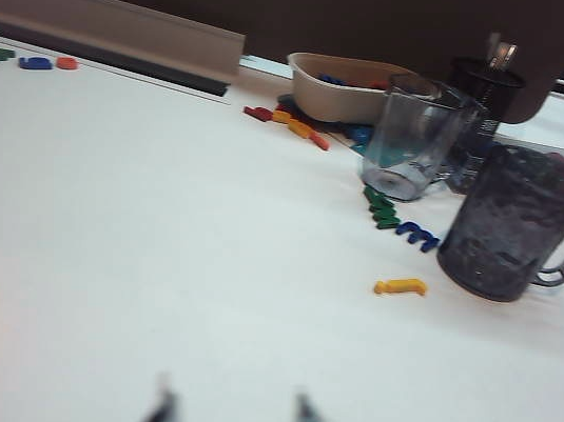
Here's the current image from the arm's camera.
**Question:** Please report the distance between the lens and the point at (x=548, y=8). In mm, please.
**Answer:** 595 mm

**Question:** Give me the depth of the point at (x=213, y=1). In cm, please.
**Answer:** 65.2 cm

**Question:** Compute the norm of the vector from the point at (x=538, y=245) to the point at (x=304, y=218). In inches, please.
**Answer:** 6.9 in

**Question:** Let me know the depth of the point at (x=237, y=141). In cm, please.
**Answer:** 49.4 cm

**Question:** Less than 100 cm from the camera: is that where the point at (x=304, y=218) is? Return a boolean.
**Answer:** True

